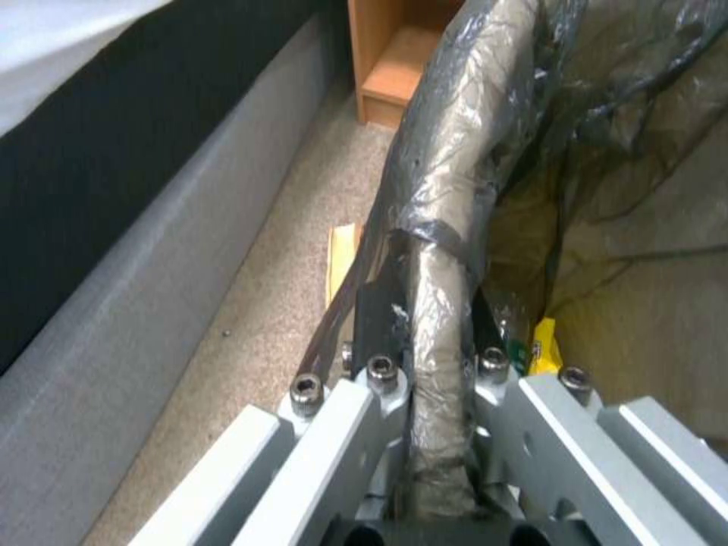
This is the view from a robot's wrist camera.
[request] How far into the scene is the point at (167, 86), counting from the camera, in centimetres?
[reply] Roughly 41.1 centimetres.
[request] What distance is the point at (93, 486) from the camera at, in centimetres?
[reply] The point at (93, 486) sits about 44.8 centimetres away.
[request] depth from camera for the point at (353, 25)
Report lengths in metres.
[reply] Depth: 0.653 metres.
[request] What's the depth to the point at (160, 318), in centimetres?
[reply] About 48.0 centimetres.
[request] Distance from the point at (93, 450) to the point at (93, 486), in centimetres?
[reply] I'd say 4.3 centimetres.
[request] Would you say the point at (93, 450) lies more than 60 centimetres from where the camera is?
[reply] no
